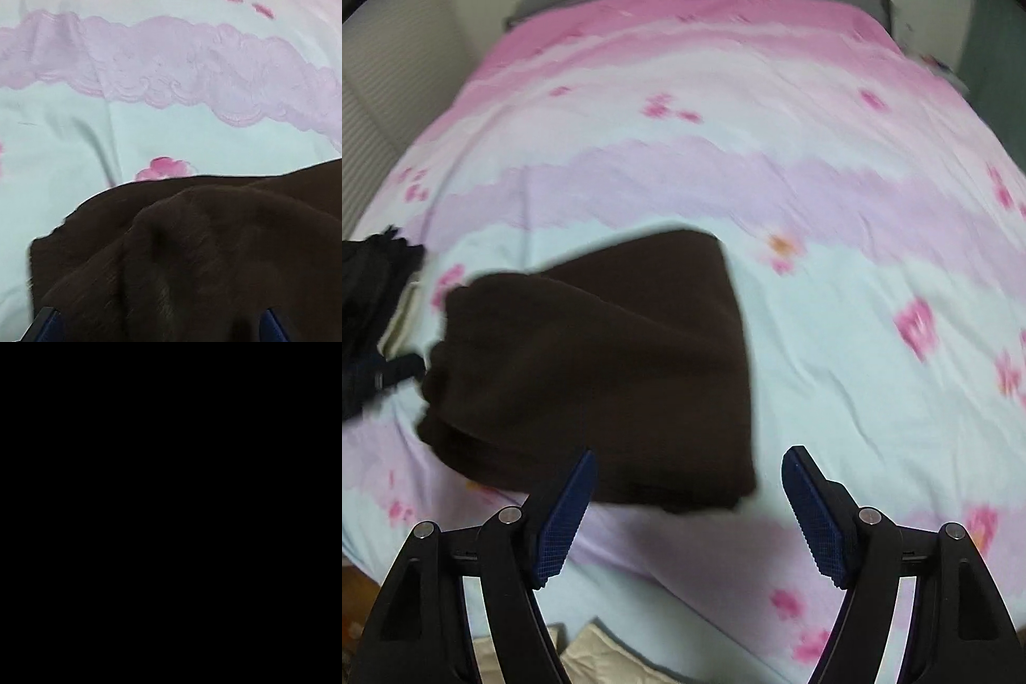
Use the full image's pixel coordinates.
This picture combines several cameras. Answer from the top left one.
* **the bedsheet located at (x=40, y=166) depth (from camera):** 249 millimeters
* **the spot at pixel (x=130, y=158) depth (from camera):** 272 millimeters
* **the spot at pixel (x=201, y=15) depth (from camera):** 354 millimeters
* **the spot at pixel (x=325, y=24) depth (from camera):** 436 millimeters
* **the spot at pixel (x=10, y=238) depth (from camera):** 217 millimeters
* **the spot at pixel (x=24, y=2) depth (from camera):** 333 millimeters
